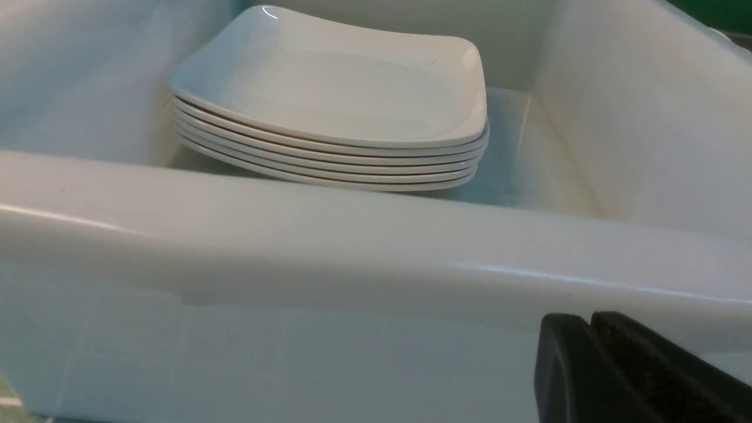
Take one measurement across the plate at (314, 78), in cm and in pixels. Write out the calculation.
True size: about 23.3 cm
Edges: (192, 55), (486, 105)
Size in pixels = sqrt((486 - 192)^2 + (105 - 55)^2) = 298 px
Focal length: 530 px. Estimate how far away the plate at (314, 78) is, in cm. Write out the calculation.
Distance from the camera = focal length * true size / size in pixels = 530 * 23.3 / 298 = 41.4 cm
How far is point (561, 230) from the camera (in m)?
0.144
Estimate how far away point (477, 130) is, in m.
0.371
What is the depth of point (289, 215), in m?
0.135
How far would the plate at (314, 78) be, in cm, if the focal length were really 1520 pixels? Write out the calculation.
Distance from the camera = focal length * true size / size in pixels = 1520 * 23.3 / 298 = 118.8 cm
